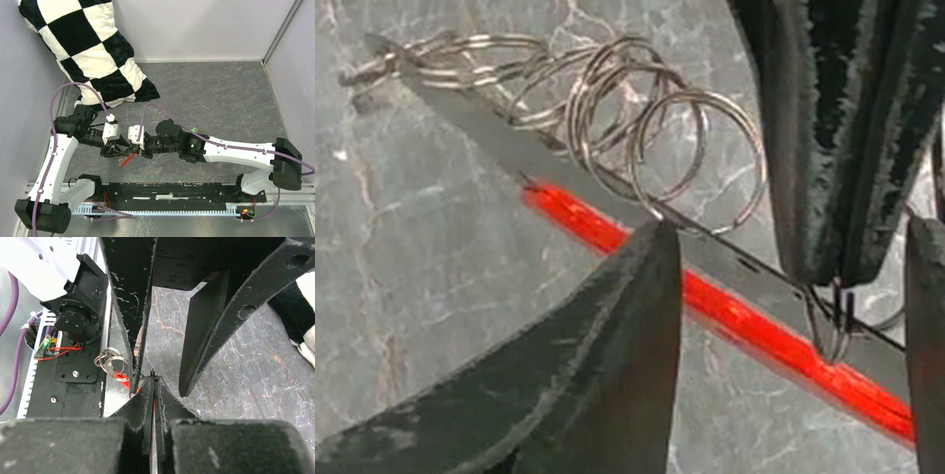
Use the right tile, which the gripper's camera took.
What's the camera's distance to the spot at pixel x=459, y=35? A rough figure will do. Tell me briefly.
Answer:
The spot at pixel x=459, y=35 sits about 38 cm away.
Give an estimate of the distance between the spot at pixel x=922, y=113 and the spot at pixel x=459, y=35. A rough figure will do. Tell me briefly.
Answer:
Around 30 cm, point to point.
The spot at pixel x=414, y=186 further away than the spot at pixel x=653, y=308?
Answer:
yes
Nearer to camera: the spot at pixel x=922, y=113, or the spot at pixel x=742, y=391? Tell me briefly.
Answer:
The spot at pixel x=922, y=113 is closest.
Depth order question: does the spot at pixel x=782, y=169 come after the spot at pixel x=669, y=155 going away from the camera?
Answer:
no
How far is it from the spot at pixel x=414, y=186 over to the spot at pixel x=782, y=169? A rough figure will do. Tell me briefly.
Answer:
That's roughly 27 cm.
